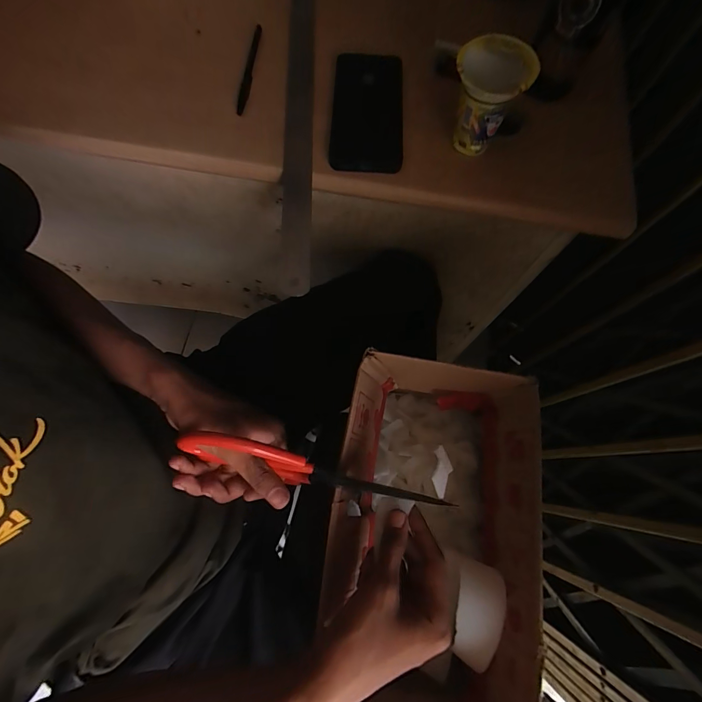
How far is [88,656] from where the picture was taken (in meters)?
0.330

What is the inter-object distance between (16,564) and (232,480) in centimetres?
13.7

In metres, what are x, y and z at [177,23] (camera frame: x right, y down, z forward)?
(-0.216, -0.407, 0.450)

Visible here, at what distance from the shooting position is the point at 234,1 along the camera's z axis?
48.1cm

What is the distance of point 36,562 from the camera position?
219mm

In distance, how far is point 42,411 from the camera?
0.647 ft

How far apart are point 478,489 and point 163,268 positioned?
2.361 feet

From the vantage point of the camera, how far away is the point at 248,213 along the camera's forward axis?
501 millimetres

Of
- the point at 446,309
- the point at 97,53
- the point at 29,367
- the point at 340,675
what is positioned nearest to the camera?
the point at 29,367

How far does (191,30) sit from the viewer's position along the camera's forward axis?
1.452 ft

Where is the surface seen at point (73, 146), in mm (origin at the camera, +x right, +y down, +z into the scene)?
(-316, -232, 411)

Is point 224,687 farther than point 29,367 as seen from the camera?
Yes

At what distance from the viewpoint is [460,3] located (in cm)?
51.3

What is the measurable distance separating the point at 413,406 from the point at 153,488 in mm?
318

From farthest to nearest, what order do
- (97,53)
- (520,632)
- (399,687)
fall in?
(97,53), (399,687), (520,632)

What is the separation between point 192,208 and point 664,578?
0.782 metres

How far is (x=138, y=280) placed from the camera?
2.692 feet

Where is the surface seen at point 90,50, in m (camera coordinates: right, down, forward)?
(-0.326, -0.377, 0.453)

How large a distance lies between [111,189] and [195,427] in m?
0.415

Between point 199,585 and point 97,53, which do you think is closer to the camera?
point 199,585

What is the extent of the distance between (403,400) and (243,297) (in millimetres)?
496

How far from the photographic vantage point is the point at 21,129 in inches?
15.87

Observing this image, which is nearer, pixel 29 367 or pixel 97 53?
pixel 29 367
